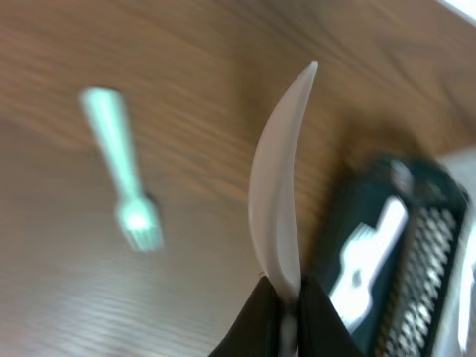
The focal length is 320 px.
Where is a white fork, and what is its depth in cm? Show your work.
Location: (136, 212)
Edge pixels: (97, 88), (147, 251)
Apparent size = √((147 - 97)² + (251 - 88)²) = 170 px
True size ≈ 16.3 cm
Depth = focal length · true size / apparent size = 320 · 16.3 / 170 = 30.7 cm
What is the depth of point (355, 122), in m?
0.38
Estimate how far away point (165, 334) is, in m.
0.31
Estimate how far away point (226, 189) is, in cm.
33.5
